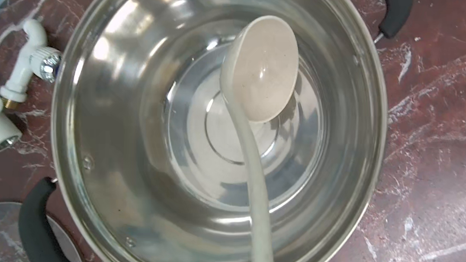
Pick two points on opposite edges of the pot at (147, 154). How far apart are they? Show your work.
Actual size ≈ 25.7 cm
Edges: (55, 86), (379, 170)
Size in pixels = √((379 - 55)² + (170 - 86)²) = 335 px
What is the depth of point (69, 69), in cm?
24.1
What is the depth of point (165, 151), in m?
0.33
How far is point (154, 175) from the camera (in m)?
0.30
